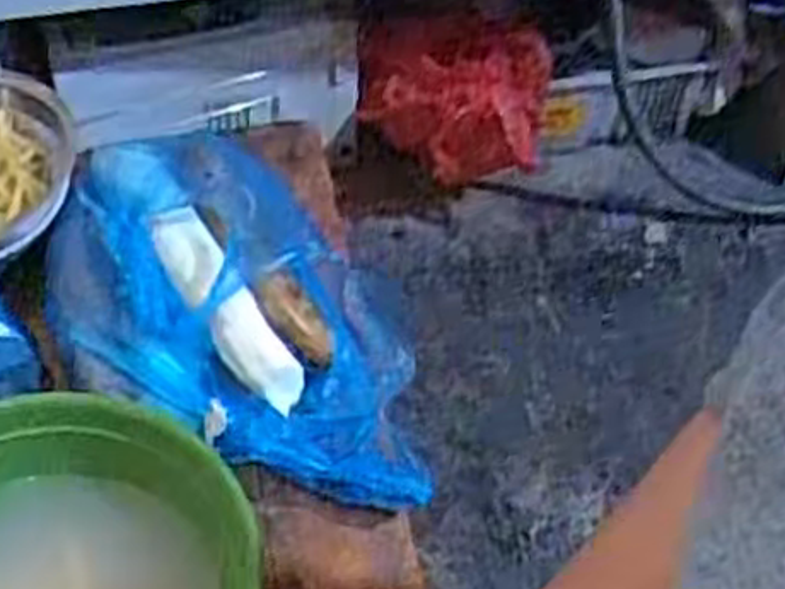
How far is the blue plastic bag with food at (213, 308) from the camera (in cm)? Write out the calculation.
Edge pixels: (45, 282), (430, 478)
Actual size ~ 28.0 cm
Apparent size = sqrt((430 - 45)**2 + (478 - 282)**2) = 432 px
Focal length ~ 1220 px
Distance from the camera = focal length * actual size / apparent size = 1220 * 28.0 / 432 = 79.1 cm
